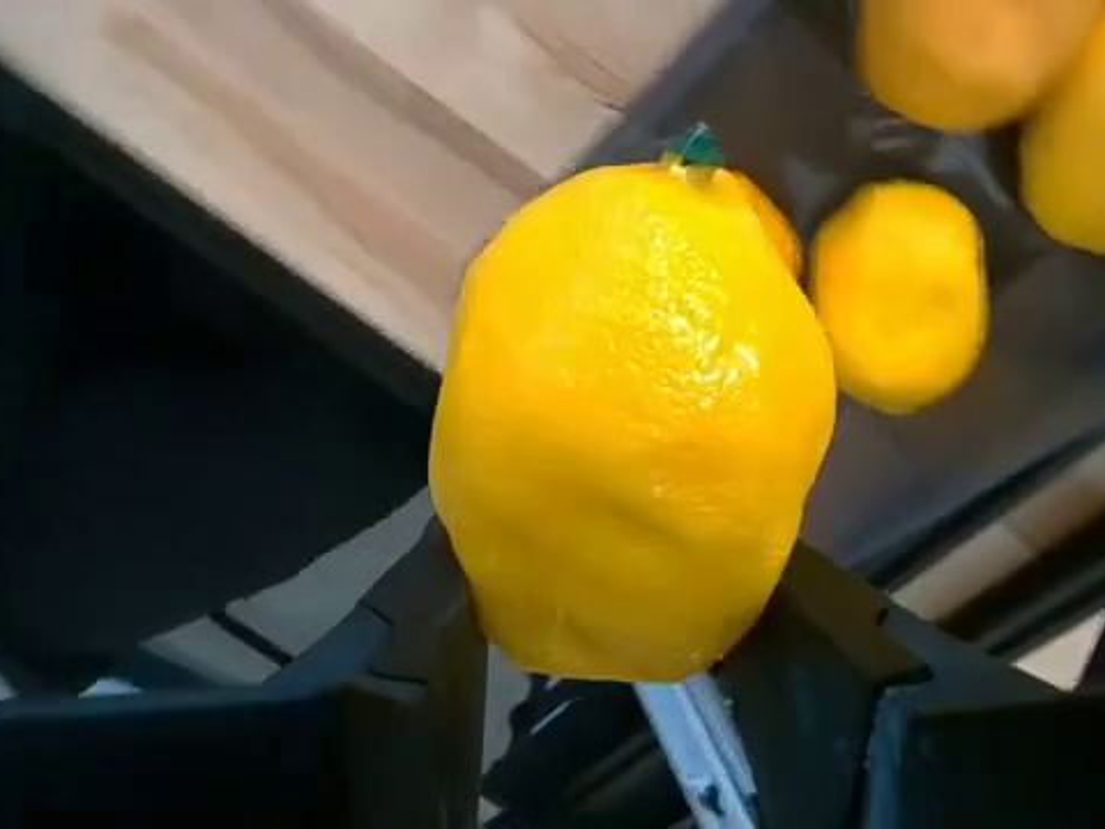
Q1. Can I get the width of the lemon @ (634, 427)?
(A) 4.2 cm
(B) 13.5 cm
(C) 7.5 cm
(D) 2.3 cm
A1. A

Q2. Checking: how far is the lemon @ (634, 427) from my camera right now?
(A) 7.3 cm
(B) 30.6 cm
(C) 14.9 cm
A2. A

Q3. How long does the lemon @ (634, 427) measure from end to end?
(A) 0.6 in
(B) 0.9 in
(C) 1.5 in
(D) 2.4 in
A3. D

